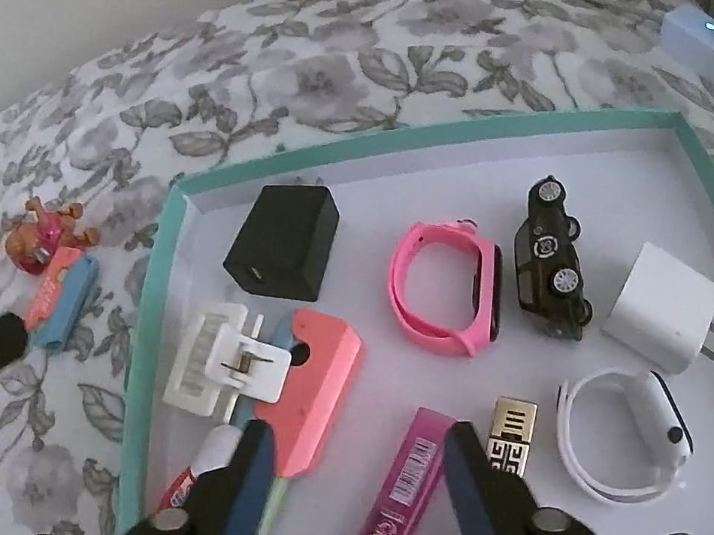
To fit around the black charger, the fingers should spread 45 millimetres.
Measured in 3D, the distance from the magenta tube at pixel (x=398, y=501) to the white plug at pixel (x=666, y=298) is 133 millimetres.
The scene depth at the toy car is 171 millimetres.
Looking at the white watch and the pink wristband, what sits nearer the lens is the white watch.
